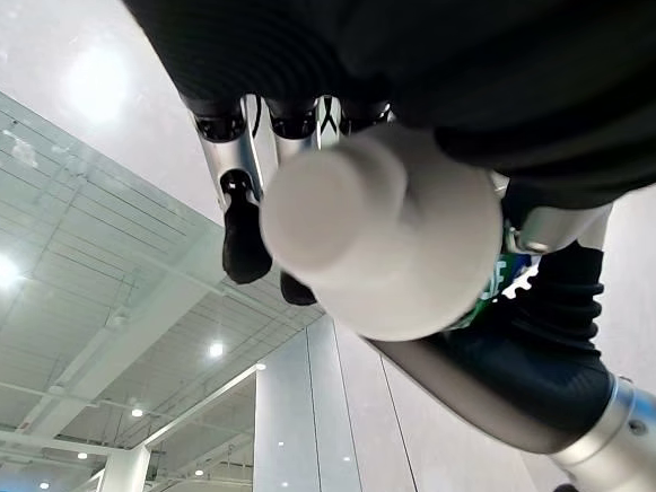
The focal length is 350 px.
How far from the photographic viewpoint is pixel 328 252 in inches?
3.36

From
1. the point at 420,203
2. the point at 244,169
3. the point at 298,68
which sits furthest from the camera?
the point at 244,169

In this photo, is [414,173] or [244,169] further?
[244,169]

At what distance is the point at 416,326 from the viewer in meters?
0.100

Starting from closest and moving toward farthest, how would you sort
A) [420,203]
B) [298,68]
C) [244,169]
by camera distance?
[298,68]
[420,203]
[244,169]

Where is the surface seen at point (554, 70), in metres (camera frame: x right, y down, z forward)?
(0.030, -0.023, 0.048)

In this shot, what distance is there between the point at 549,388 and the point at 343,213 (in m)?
0.112

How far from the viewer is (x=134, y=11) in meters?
0.073

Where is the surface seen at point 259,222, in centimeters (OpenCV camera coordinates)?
(-2.5, -0.8, 12.9)

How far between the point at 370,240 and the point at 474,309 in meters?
0.090

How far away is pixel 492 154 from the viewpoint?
0.210 feet

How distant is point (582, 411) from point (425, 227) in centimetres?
10.3

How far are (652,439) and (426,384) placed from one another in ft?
0.265

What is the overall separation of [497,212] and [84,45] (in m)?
1.059

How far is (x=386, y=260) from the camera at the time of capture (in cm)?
8.9

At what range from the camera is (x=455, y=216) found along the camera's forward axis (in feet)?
0.290

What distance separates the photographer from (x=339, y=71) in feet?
0.218

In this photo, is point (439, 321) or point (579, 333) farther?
point (579, 333)

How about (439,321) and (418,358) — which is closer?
(439,321)

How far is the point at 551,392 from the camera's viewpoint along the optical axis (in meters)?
0.130

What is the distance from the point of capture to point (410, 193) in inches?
3.49

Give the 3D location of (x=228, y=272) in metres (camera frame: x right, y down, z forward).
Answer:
(-0.035, 0.009, 0.125)

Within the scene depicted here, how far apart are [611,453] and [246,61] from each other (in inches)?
6.73
